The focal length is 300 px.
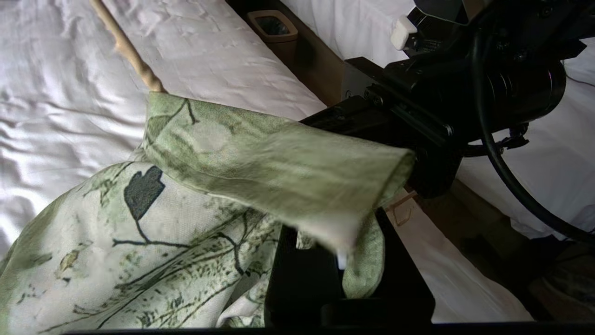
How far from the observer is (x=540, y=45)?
0.170 meters

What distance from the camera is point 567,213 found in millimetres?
702

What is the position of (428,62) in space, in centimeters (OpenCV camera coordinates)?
(7.4, -6.3, 17.0)

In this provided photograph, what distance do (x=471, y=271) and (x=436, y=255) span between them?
0.171 feet

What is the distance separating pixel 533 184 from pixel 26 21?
1124 millimetres

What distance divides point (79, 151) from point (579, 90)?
0.989 metres

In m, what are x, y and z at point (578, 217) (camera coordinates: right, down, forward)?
(0.645, 0.101, 0.694)

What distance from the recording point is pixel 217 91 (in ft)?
1.659

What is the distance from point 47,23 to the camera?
55.0 cm

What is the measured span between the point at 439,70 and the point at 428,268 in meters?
0.274

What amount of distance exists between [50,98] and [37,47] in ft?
0.456

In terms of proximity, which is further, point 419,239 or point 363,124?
point 419,239

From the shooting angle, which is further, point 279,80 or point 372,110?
point 279,80

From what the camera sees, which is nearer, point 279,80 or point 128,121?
point 128,121

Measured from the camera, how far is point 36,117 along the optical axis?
16.53 inches

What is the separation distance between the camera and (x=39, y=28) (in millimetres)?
539

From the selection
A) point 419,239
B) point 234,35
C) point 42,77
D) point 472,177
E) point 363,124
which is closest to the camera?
point 363,124

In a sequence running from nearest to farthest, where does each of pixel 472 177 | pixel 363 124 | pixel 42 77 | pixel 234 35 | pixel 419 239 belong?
pixel 363 124 → pixel 419 239 → pixel 42 77 → pixel 234 35 → pixel 472 177

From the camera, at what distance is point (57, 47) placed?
0.515 meters

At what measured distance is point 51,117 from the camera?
422mm

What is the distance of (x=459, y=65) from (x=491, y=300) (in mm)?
315

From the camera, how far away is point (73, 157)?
1.269 feet

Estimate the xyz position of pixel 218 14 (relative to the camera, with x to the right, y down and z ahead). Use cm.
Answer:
(-17.4, -34.7, 65.9)
